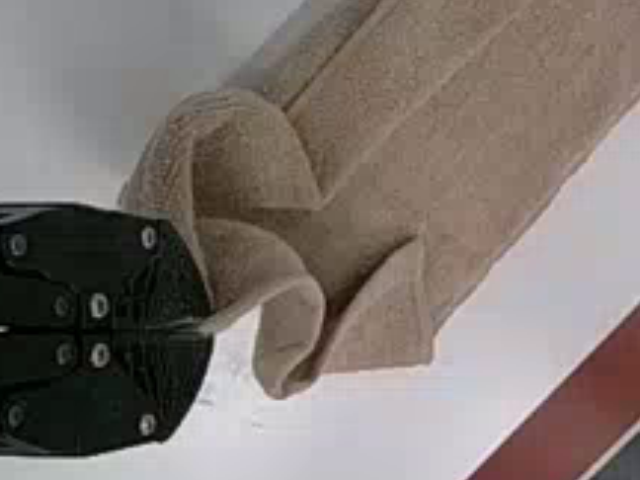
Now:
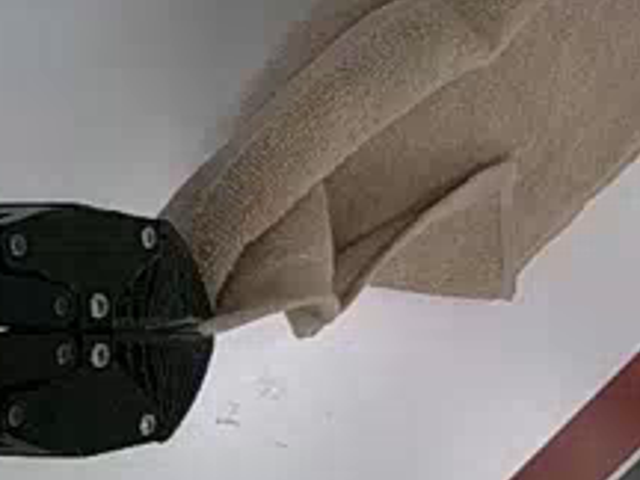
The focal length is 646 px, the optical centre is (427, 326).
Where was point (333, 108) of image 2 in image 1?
moved
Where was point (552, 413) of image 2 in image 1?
[530, 390]
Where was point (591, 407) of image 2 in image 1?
[578, 391]
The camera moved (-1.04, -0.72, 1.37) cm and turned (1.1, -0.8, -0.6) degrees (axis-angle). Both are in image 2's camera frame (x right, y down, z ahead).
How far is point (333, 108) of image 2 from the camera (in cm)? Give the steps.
In image 1: it moved, so can't triangulate
Depth ≈ 24.8 cm
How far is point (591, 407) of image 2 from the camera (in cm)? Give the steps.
In image 1: (578, 391)
Lens distortion: small
Without the rotation = (578, 391) rotated by (-1.1, 0.8, 0.6) degrees = (587, 405)
Shift in x = 587 − 591 = -4 px, too small to triangulate
Depth ≈ 247.9 cm
